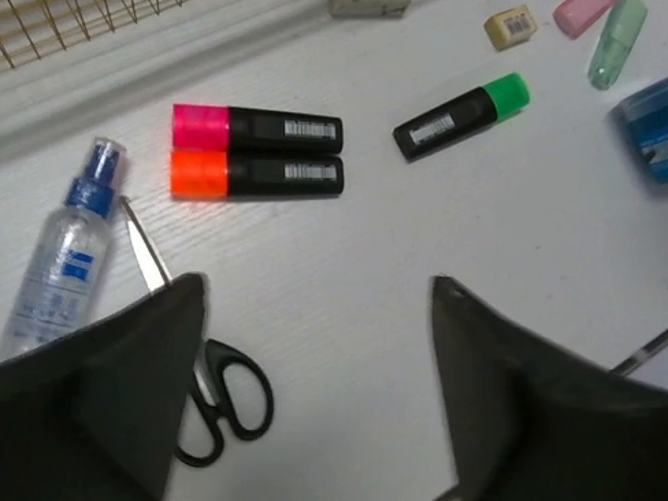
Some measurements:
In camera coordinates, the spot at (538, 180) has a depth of thirty-nine centimetres.
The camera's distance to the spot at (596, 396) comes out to seven centimetres.
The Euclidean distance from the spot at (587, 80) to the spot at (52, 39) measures thirty-eight centimetres.
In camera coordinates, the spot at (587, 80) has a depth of forty-one centimetres.
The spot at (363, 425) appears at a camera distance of thirty-three centimetres.
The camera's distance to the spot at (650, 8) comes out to forty-four centimetres.
